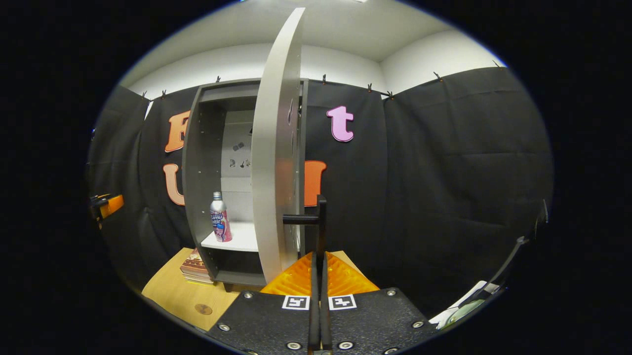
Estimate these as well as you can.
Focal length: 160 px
### Depth reading at the surface at column 340, row 230?
1. 46.6 inches
2. 12.0 inches
3. 92.0 inches
4. 23.6 inches
2. 12.0 inches

### Checking: how far is the surface at column 425, row 158 from my camera right now?
1. 9.4 inches
2. 35.7 inches
3. 18.3 inches
4. 69.5 inches
1. 9.4 inches

### Give the depth of the surface at column 446, row 127 relative to the camera.
1. 15.9 inches
2. 7.4 inches
2. 7.4 inches

### quick q: the surface at column 233, row 137 farther from cam than the surface at column 301, row 203?
1. No
2. Yes
2. Yes

### need distance the surface at column 233, row 137 to the surface at column 340, row 230
1. 10.8 inches
2. 6.8 inches
3. 4.3 inches
1. 10.8 inches

### please estimate depth for the surface at column 379, row 137
1. 12.1 inches
2. 20.1 inches
1. 12.1 inches

### depth from camera for the surface at column 335, row 91
1. 20.8 inches
2. 3.0 inches
3. 10.9 inches
4. 5.7 inches
3. 10.9 inches

